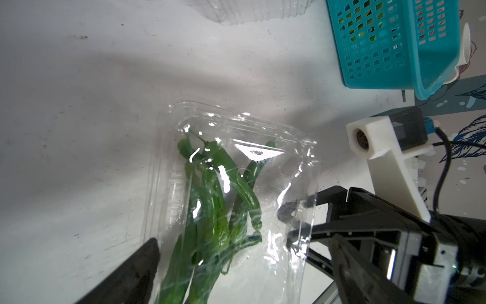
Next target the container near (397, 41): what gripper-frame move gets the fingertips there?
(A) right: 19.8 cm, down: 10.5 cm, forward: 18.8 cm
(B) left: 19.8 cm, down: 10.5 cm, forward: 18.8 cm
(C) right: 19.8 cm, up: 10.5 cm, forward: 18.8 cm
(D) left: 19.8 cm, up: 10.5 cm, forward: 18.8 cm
C
